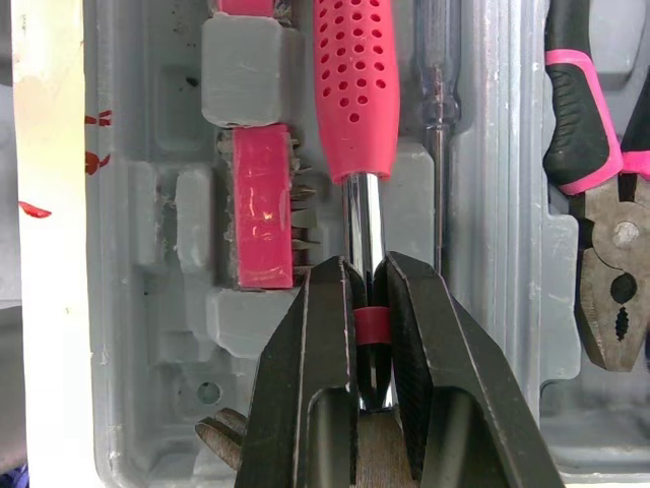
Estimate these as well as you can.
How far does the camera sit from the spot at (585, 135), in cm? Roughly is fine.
~12 cm
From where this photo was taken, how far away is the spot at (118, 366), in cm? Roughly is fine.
~12 cm
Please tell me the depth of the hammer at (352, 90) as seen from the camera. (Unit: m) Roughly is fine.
~0.10 m
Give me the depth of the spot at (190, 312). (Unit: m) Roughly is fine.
~0.12 m
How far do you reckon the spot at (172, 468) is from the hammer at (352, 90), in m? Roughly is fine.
~0.12 m
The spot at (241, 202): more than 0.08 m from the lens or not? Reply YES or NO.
YES
